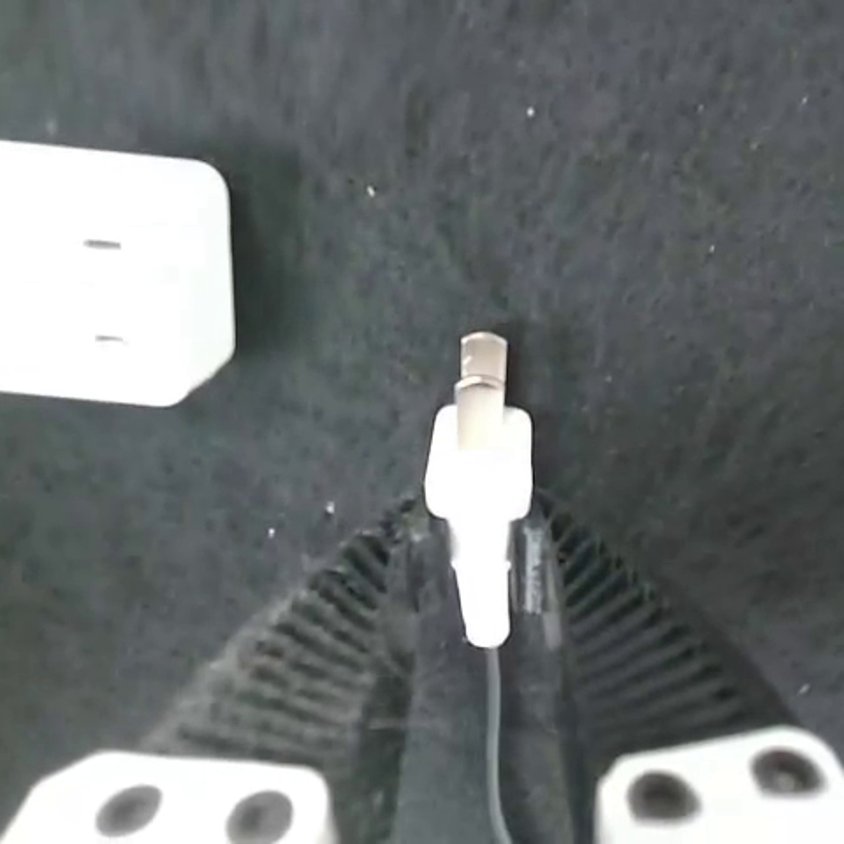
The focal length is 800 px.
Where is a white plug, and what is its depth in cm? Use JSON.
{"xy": [480, 458], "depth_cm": 11.3}
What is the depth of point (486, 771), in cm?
15.1
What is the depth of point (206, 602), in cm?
13.8
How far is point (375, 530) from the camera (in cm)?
11.5
